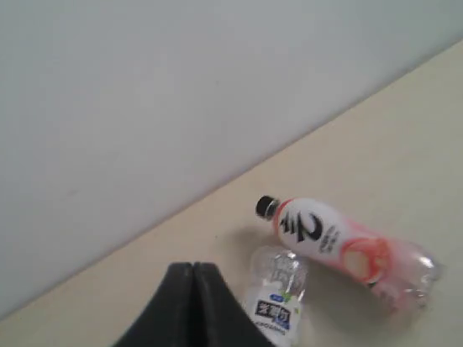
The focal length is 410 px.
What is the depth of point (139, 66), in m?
0.457
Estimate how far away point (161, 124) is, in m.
0.517
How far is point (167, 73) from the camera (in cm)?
48.0
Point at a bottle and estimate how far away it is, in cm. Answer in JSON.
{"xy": [394, 268], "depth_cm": 39.8}
